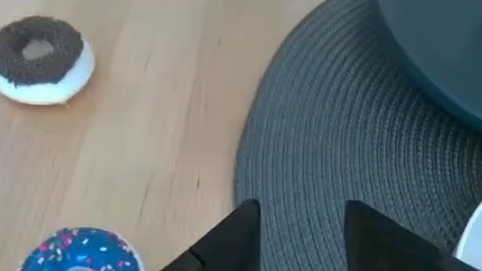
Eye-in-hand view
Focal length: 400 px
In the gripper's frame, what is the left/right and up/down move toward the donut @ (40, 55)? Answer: Left by 121 millimetres / up by 38 millimetres.
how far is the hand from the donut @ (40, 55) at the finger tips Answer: Approximately 164 millimetres.
